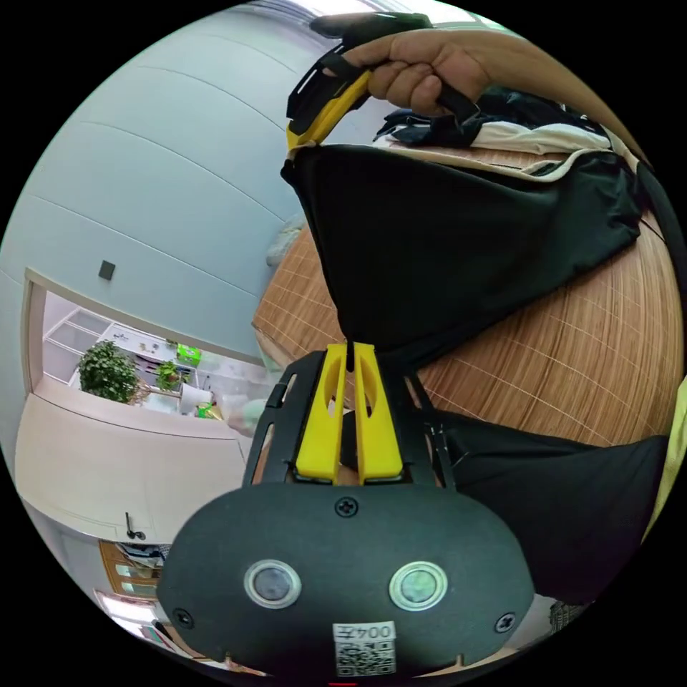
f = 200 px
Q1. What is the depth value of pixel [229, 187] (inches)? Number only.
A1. 40.9

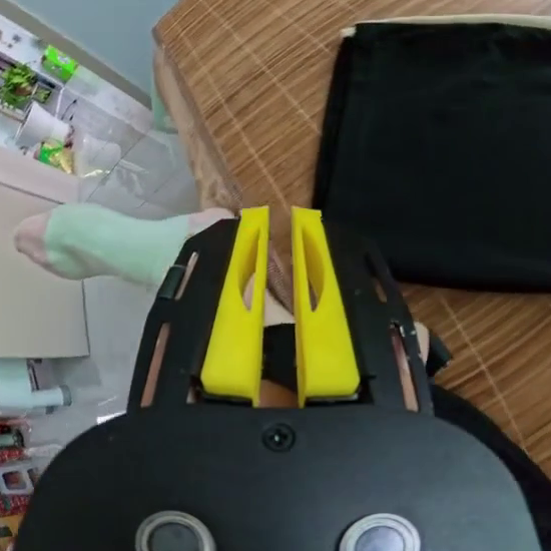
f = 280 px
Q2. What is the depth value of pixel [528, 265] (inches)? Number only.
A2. 7.6

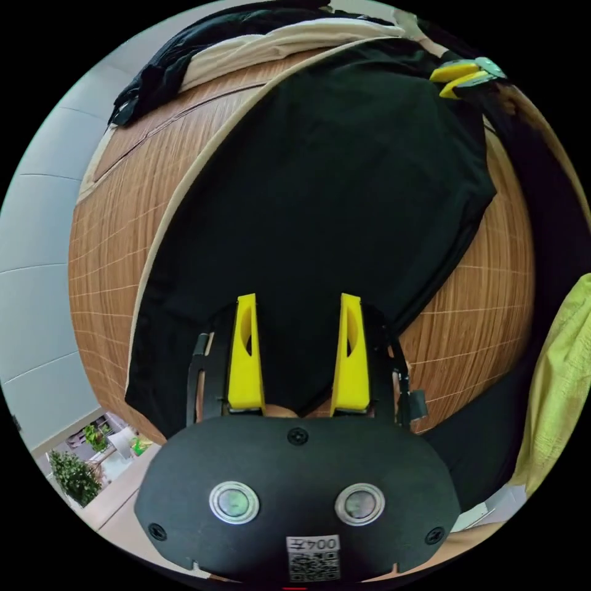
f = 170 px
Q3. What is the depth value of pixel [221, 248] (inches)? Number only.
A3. 8.6

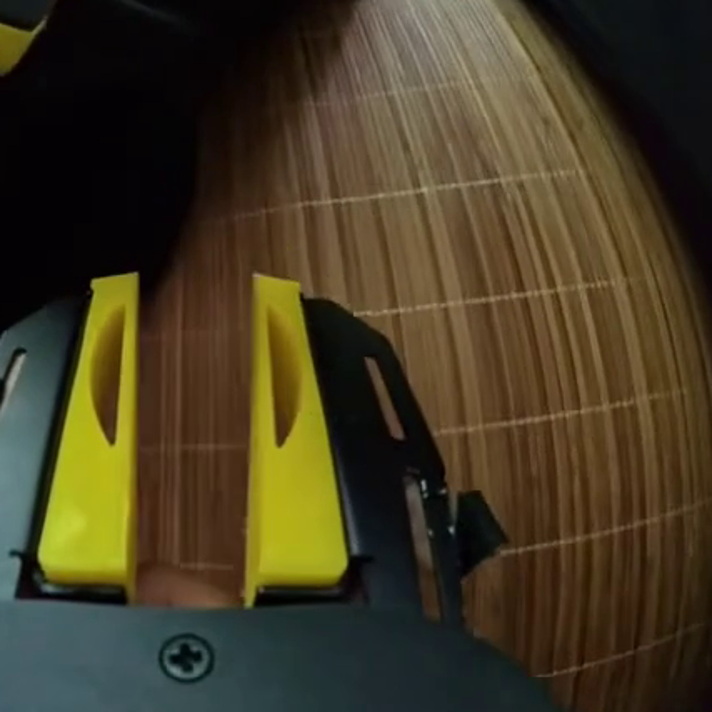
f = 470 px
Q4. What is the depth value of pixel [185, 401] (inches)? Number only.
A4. 10.3

